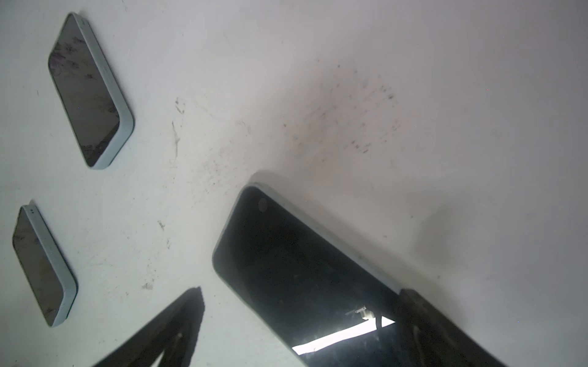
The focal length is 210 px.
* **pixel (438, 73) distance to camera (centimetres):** 10.6
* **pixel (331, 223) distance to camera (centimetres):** 13.1
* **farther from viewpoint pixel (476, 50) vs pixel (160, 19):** pixel (160, 19)
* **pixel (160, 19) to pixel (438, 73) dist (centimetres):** 21.9
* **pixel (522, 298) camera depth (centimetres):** 9.8
